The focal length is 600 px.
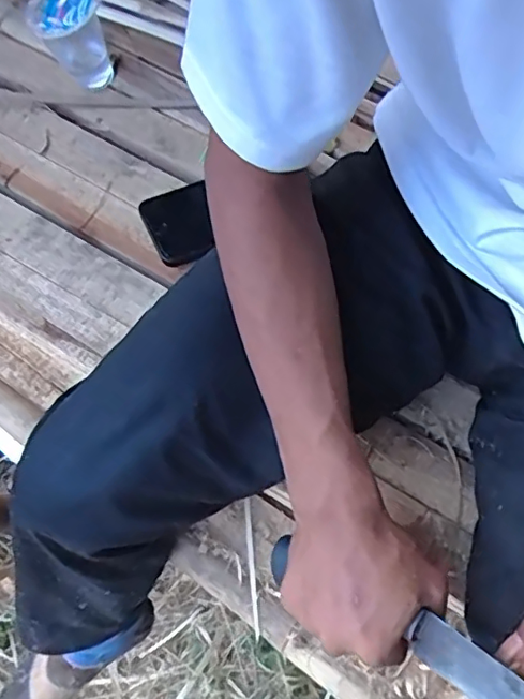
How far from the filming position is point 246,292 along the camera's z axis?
383mm

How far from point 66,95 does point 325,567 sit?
0.565 metres

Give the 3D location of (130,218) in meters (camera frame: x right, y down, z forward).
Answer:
(-0.130, -0.130, 0.589)

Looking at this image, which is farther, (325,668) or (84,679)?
(84,679)

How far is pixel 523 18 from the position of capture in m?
0.239

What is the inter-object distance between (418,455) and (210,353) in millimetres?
194

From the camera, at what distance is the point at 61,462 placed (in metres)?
0.413

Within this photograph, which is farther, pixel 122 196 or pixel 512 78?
pixel 122 196

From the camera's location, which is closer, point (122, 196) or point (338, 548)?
point (338, 548)

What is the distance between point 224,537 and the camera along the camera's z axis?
1.834ft

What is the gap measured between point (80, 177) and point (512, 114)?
452 millimetres

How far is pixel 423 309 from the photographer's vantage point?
16.98 inches

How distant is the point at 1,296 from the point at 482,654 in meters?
0.463

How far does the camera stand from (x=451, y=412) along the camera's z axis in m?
0.510

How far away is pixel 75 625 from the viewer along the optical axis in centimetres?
61.3

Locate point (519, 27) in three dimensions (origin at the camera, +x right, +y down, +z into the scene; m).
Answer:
(0.107, -0.134, 0.243)

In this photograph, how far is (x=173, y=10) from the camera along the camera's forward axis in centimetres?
70.1

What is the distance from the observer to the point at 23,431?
0.646 m

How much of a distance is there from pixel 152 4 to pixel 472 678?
71.4cm

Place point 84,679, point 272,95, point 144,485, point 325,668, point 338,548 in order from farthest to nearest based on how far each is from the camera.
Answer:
point 84,679 → point 325,668 → point 144,485 → point 338,548 → point 272,95

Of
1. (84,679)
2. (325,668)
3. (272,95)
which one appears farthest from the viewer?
(84,679)

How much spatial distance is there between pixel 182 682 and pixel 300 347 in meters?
0.876

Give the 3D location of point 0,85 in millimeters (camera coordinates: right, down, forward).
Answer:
(-287, -290, 652)
